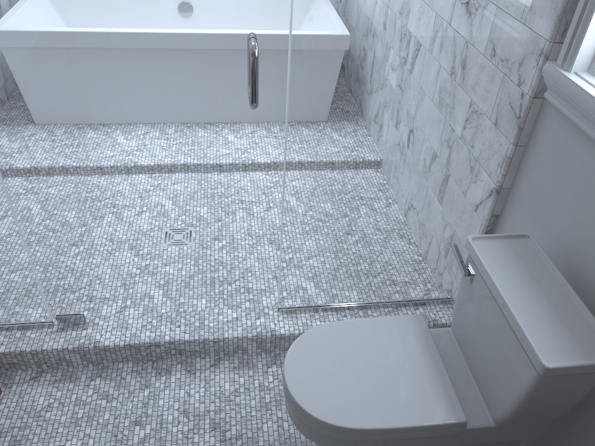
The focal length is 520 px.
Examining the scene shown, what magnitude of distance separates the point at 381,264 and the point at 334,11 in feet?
8.05

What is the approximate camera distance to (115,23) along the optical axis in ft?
15.3

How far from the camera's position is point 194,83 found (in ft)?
13.9

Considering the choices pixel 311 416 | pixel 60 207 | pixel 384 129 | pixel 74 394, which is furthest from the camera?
pixel 384 129

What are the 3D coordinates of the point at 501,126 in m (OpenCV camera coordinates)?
(1.54, -0.73, 3.90)

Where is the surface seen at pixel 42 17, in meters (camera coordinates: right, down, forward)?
(-2.18, -1.76, 4.40)

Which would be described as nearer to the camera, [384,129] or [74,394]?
[74,394]

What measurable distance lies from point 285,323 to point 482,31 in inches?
122

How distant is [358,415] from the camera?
128cm

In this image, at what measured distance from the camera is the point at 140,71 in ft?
13.6

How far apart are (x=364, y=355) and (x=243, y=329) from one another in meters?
0.63

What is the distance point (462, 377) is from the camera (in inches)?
57.4

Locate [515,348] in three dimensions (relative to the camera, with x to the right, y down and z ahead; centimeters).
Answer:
(52, 30, 123)

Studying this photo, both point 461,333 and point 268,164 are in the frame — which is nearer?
point 461,333

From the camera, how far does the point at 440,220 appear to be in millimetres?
4104

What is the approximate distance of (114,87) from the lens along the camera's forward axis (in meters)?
4.13

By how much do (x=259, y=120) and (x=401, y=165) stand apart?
1269 mm

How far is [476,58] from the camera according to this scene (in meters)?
3.96

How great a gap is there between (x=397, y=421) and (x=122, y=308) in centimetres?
242

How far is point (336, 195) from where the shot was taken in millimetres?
4146

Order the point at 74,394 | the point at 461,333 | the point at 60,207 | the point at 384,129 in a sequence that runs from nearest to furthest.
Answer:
the point at 461,333
the point at 74,394
the point at 60,207
the point at 384,129

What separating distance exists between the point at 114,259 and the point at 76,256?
0.86ft

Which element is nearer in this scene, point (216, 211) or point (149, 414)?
point (149, 414)
